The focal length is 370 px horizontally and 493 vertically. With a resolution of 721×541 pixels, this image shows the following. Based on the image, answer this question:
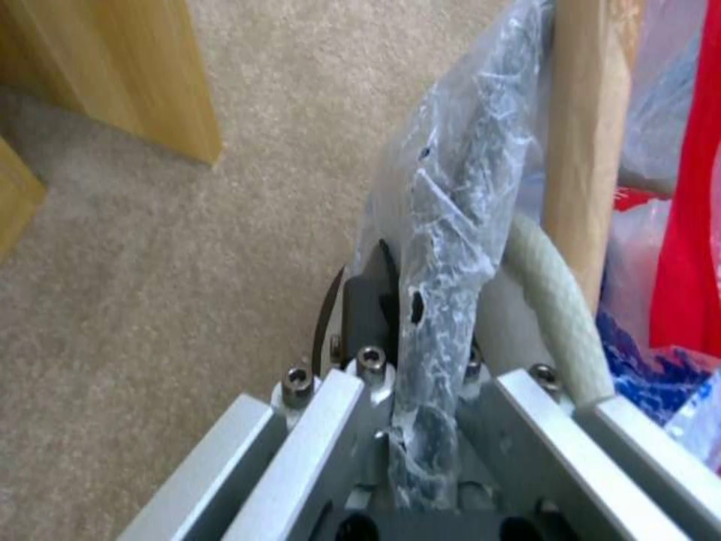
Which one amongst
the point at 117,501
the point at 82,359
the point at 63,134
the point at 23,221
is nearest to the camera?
the point at 117,501

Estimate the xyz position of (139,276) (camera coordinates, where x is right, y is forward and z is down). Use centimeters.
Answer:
(-22.4, 37.3, 0.3)

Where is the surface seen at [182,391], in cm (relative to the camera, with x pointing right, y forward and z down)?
(-16.4, 34.1, 8.3)

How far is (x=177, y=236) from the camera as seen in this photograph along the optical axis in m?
0.39

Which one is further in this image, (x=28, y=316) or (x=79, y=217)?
(x=79, y=217)

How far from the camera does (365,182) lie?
16.60 inches

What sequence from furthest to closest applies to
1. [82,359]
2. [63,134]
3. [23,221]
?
[63,134]
[23,221]
[82,359]

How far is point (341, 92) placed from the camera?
1.508ft

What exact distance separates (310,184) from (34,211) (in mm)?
289

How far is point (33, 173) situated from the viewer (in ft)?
1.30

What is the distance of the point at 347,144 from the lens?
43.3 cm

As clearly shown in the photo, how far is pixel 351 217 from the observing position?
0.41m

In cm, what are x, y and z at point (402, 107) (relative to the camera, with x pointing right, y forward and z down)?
(5.5, 45.9, -15.6)

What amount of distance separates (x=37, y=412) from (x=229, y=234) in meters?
0.20

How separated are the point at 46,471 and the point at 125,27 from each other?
0.945 feet

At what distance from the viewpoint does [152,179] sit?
0.41 metres

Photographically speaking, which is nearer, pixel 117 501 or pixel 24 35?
pixel 117 501

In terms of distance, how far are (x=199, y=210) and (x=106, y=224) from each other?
0.10m

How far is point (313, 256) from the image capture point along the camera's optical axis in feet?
1.27

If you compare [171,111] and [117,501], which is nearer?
[117,501]

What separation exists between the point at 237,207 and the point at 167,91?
0.11 metres

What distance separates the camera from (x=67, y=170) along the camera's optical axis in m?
0.40

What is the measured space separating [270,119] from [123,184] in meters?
0.17
